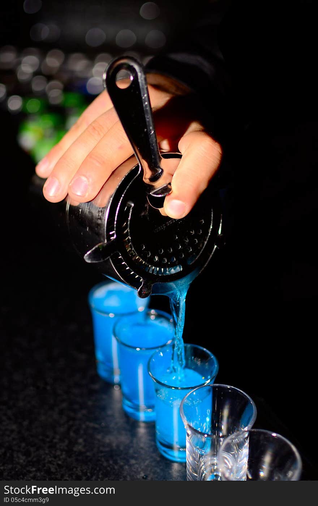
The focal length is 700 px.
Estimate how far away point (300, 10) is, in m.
0.57
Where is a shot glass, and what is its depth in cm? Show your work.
Position in the image: (175, 393)
Opposite edges: (164, 456), (187, 344)
Size in pixels = √((187 − 164)² + (456 − 344)²) = 114 px
Real size ≈ 7.0 cm
Distance = focal length × real size ÷ size in pixels = 700 × 7.0 ÷ 114 = 43.0 cm
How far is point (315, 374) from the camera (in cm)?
57.4
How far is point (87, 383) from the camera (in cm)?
50.9
